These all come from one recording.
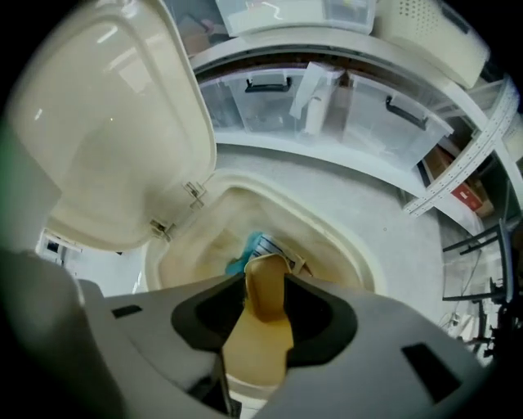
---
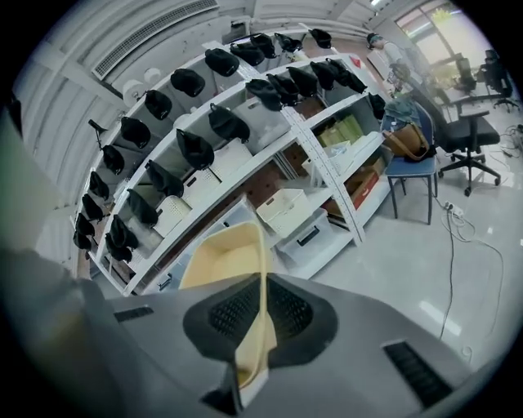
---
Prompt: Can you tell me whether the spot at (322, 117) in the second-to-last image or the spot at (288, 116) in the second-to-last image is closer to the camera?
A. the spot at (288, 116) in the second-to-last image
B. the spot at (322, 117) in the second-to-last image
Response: B. the spot at (322, 117) in the second-to-last image

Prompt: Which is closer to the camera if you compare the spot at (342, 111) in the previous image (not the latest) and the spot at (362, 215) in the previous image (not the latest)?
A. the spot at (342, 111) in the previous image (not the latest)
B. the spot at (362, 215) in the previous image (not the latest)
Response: A. the spot at (342, 111) in the previous image (not the latest)

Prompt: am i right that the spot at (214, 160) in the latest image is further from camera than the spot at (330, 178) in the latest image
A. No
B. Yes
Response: A. No

